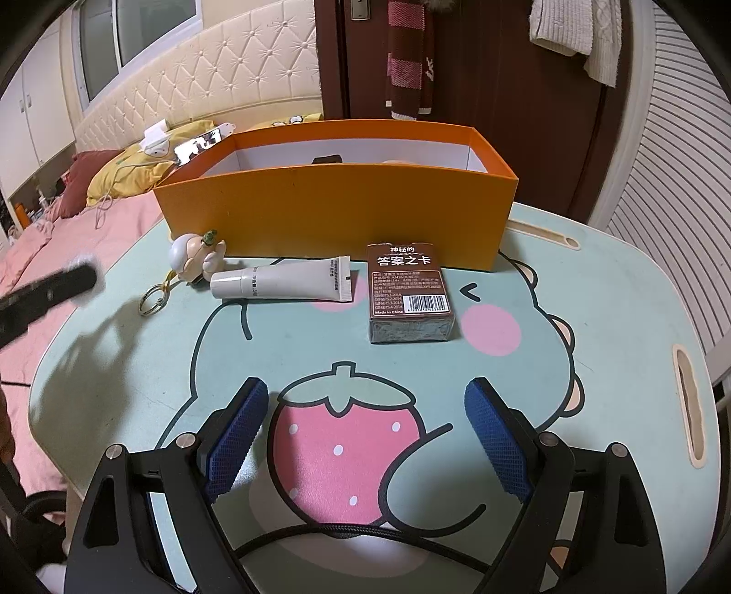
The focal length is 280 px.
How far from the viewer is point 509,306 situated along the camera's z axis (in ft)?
0.49

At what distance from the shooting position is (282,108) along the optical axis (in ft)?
2.10

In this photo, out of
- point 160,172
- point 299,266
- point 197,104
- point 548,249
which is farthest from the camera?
point 197,104

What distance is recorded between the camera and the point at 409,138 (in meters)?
0.21

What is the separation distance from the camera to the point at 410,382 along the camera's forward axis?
121 millimetres

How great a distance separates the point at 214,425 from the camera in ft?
0.25

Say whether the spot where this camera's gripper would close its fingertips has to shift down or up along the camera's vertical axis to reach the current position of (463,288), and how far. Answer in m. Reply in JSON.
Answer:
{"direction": "up", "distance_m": 0.048}

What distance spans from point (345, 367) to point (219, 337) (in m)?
0.07

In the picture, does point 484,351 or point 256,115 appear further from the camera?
point 256,115

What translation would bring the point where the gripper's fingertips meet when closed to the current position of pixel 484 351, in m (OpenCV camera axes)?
(0.059, -0.014, 0.001)

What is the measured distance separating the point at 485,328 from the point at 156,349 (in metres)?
0.19

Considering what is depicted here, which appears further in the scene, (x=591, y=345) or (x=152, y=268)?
(x=152, y=268)

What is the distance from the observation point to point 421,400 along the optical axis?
0.377ft

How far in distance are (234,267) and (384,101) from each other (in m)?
0.65

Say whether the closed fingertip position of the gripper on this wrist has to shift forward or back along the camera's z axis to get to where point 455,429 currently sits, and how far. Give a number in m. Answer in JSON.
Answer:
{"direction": "back", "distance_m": 0.024}

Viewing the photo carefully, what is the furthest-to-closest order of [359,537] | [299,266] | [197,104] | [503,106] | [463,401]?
[197,104] > [503,106] > [299,266] > [463,401] > [359,537]

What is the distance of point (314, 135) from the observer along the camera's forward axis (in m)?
0.22

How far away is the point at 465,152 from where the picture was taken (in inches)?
8.35

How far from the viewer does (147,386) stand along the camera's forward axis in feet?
0.39

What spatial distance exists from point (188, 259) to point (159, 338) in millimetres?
54

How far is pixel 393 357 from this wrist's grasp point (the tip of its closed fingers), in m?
0.02

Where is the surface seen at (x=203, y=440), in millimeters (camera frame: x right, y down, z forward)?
(-48, 40, 68)

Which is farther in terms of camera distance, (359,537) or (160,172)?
(160,172)

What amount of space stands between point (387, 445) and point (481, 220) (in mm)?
124

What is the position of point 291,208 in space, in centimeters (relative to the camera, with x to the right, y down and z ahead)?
(-4.2, -5.7, 15.2)

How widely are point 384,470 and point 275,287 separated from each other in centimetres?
10.8

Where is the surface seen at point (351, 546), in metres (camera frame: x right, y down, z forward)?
(-0.005, 0.087, 0.074)
